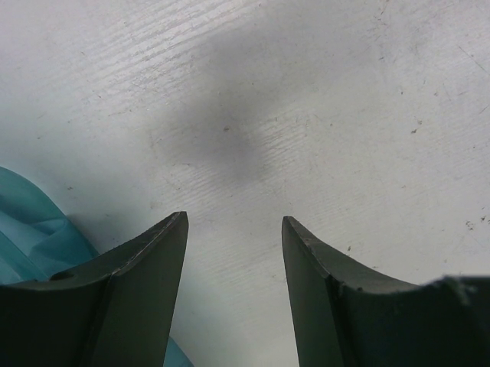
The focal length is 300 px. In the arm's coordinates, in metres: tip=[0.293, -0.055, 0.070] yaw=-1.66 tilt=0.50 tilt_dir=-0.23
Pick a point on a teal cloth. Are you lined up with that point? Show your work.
Teal cloth: at (41, 245)
Spot straight below the gripper: (230, 179)
Offset right in the image ≈ -0.113 m
Offset up in the image ≈ -0.027 m
Image right, in the arm's axes = (cos(yaw), sin(yaw)) = (cos(-1.66), sin(-1.66)) = (-0.089, -0.996)
Image up, in the arm's axes = (-sin(yaw), cos(yaw)) = (0.996, -0.089)
Move = offset right × image right + offset up × image up = -0.113 × (-0.089, -0.996) + (-0.027) × (0.996, -0.089) = (-0.017, 0.115) m
New position = tip + move = (0.293, -0.055) + (-0.017, 0.115) = (0.276, 0.060) m
Distance to move = √((-0.017)² + 0.115²) = 0.116 m
Lined up (within 0.02 m)? 0.116 ≥ 0.02, so no
